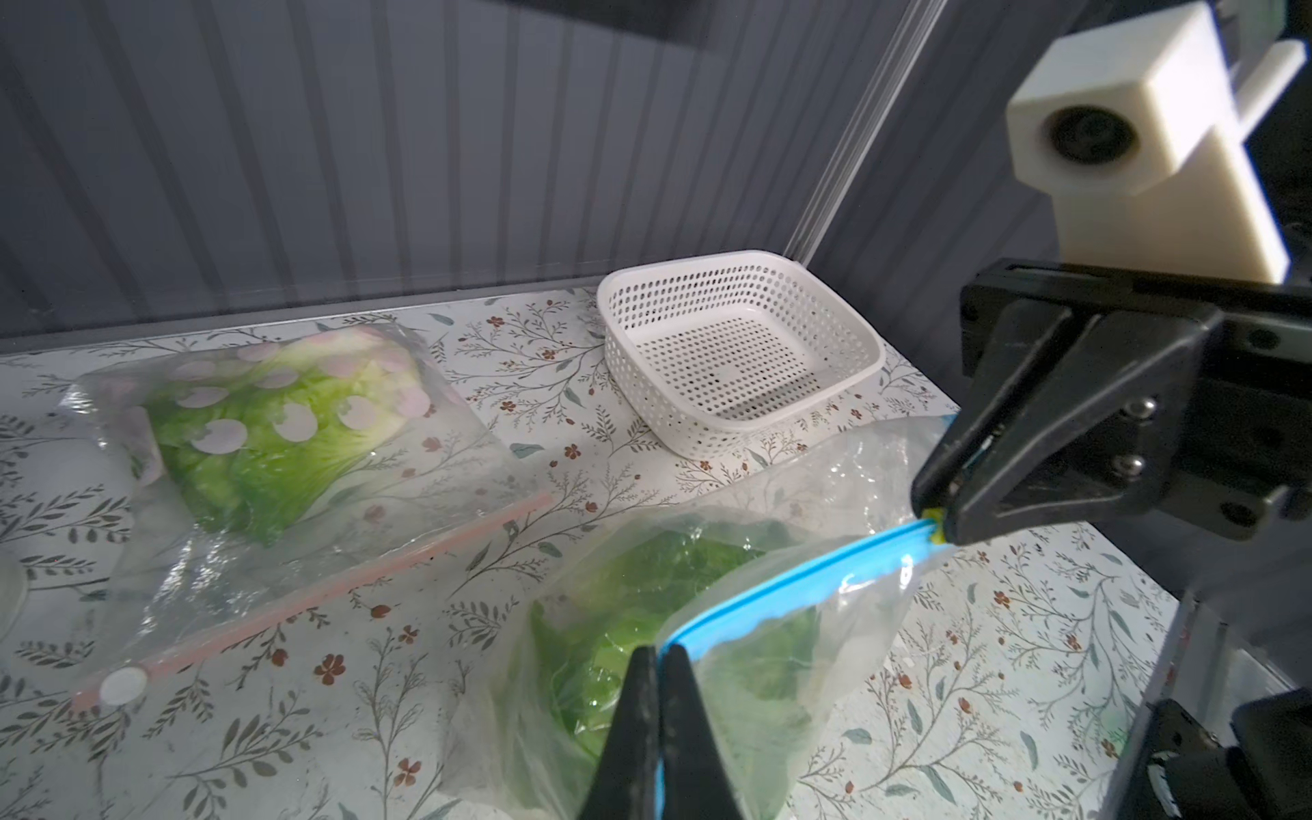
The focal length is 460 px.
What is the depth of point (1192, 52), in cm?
9.3
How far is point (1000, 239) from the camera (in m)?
0.654
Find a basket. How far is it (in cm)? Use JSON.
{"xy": [735, 343], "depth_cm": 64.0}
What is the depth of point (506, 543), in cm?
38.0
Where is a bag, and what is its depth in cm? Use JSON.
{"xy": [316, 468], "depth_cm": 31.9}
